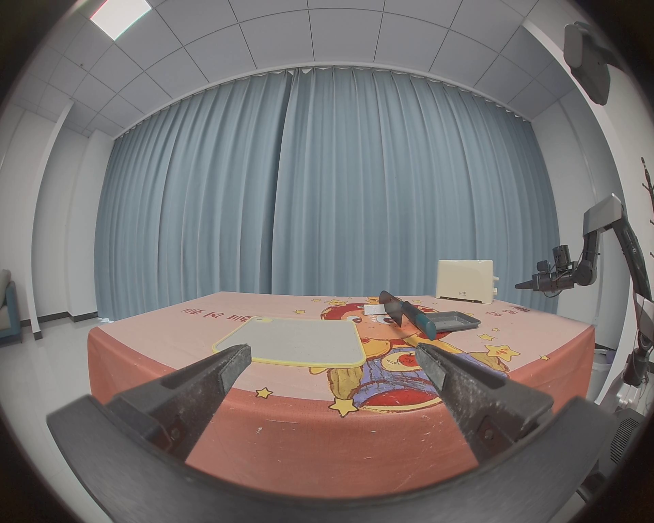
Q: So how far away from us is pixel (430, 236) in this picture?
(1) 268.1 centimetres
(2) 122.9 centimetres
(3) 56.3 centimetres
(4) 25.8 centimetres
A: 2
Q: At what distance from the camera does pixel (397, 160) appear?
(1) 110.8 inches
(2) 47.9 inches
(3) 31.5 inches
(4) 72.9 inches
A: 2
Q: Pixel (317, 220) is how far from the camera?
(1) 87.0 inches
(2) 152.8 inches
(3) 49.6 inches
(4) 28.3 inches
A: 3
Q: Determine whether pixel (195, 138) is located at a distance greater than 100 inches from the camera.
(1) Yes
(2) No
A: 2
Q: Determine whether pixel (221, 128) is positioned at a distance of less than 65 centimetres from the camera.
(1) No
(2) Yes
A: 1
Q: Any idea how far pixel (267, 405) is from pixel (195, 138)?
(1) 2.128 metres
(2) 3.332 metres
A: 1
